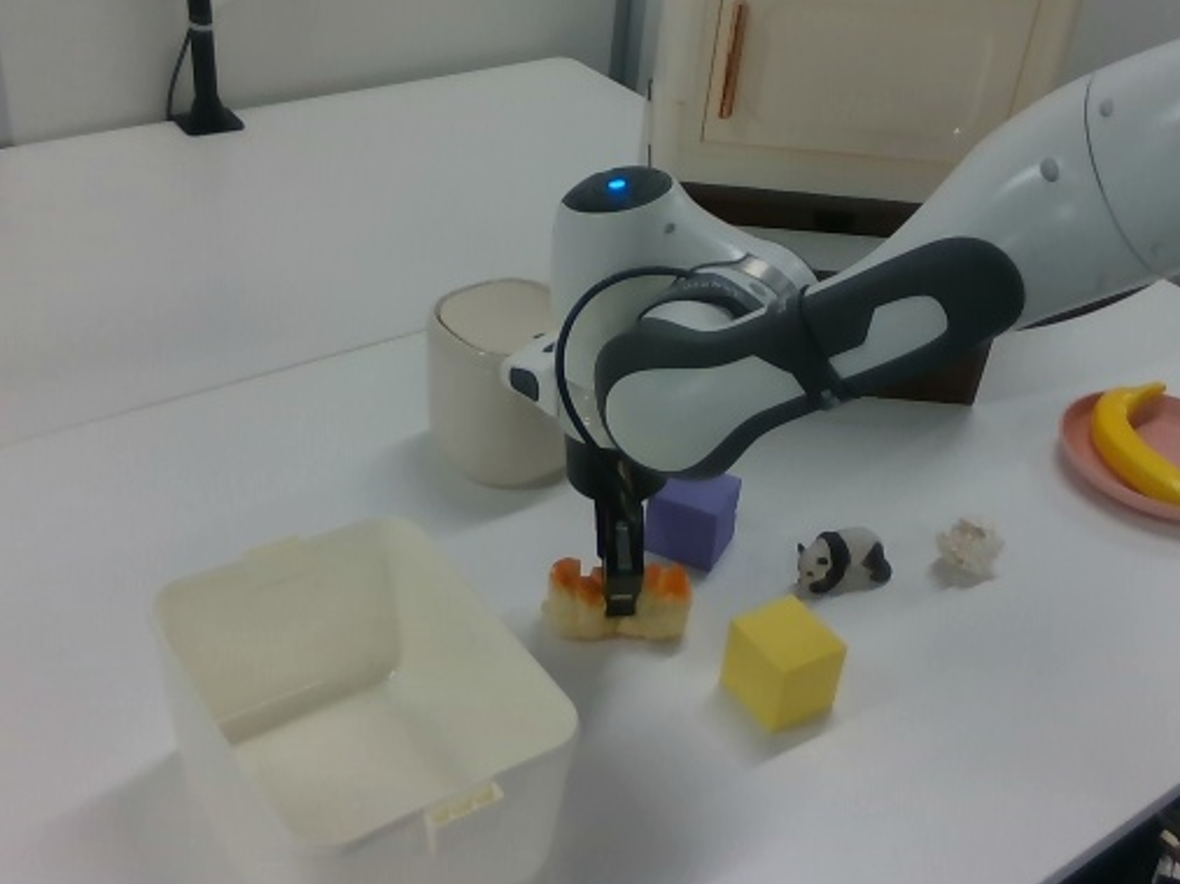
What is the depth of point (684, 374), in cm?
77.9
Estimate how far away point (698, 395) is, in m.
0.778
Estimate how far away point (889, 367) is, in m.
0.733
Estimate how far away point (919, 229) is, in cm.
71.6
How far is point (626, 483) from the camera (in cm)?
97.5
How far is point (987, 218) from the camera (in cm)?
69.8
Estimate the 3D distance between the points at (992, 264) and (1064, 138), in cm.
6.9
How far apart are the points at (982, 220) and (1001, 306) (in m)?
0.043
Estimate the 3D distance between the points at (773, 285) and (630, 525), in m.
0.231
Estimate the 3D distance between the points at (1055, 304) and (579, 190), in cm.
30.5
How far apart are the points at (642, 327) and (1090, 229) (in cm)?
25.0
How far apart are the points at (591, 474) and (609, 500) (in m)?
0.024
